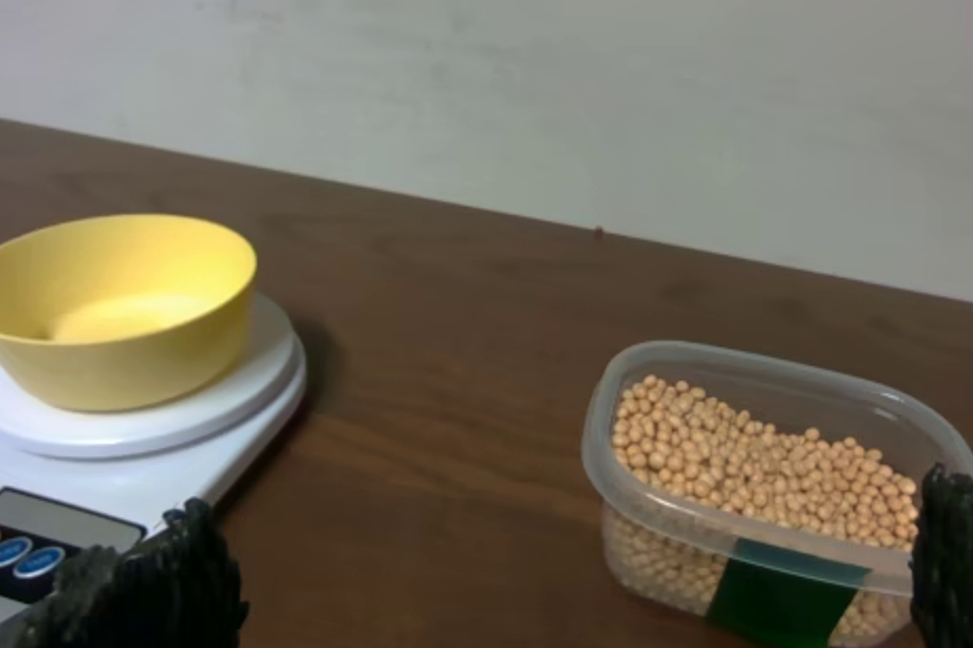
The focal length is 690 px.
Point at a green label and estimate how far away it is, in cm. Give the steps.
Location: (778, 606)
Edge pixels: (724, 570), (839, 618)
Span in the image = sqrt((839 - 724)^2 + (618 - 570)^2) = 125 px
Real span ≈ 4.6 cm
Distance = focal length * real span / span in the image = 690 * 4.6 / 125 = 25.4 cm
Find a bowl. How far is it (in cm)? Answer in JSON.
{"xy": [104, 301], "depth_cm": 34.2}
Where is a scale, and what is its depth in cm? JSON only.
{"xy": [28, 480], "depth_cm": 27.8}
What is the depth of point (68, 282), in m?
0.33
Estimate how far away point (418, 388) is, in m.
0.40
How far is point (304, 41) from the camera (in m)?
0.58
